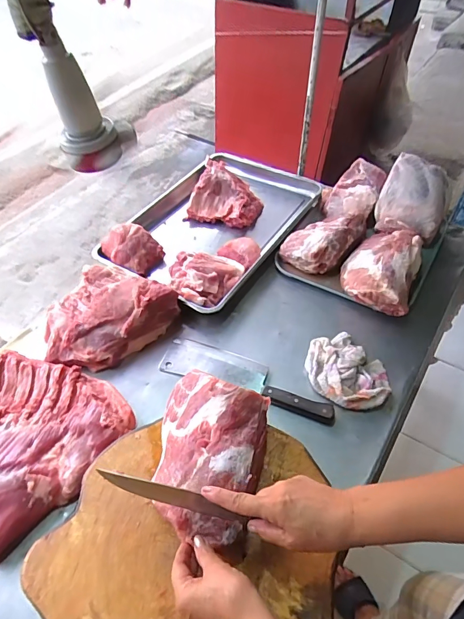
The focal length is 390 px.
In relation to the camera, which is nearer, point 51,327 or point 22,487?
point 22,487

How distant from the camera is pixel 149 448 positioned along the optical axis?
58.7cm

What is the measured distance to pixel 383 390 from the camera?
73.9 cm

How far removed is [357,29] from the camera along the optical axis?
178.2cm

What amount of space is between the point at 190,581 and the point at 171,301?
56.0cm

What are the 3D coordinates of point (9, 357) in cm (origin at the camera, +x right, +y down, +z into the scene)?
(-43.6, 9.6, 75.0)

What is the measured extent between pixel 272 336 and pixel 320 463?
0.292m

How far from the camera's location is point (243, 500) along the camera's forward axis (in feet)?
1.357

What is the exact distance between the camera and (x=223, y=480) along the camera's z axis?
479 mm

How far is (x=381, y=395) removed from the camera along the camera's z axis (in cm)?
73.1

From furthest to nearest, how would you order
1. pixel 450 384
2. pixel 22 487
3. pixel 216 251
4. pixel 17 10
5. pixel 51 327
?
1. pixel 450 384
2. pixel 216 251
3. pixel 51 327
4. pixel 22 487
5. pixel 17 10

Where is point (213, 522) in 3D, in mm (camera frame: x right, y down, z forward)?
(-23, 260, 455)

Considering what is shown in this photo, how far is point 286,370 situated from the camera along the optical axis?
799mm

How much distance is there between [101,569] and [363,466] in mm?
447

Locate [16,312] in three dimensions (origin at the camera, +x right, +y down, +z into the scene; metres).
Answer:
(-1.088, 0.016, 1.951)

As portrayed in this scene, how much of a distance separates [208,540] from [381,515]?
0.678 feet

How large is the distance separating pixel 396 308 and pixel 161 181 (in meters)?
2.199

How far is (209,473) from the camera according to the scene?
48.5 centimetres

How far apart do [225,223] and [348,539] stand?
0.885 m

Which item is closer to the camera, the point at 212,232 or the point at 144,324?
the point at 144,324

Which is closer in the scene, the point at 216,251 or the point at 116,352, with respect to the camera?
the point at 116,352

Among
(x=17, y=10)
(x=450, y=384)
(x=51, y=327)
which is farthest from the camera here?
(x=450, y=384)

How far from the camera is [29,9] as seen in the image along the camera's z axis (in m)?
0.446
